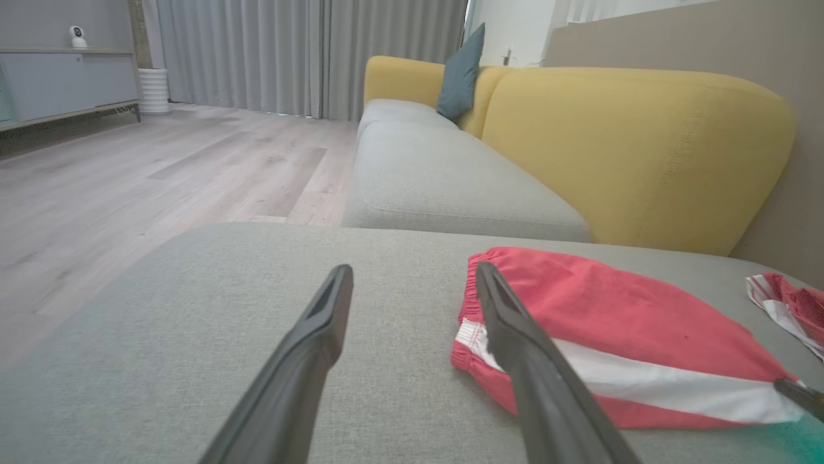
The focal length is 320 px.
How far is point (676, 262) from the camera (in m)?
0.492
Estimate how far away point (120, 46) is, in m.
2.372
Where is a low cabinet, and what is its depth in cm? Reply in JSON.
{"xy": [65, 83], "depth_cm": 166.3}
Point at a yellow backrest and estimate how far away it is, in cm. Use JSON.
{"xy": [631, 142], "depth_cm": 67.5}
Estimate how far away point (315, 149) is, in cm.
225.4
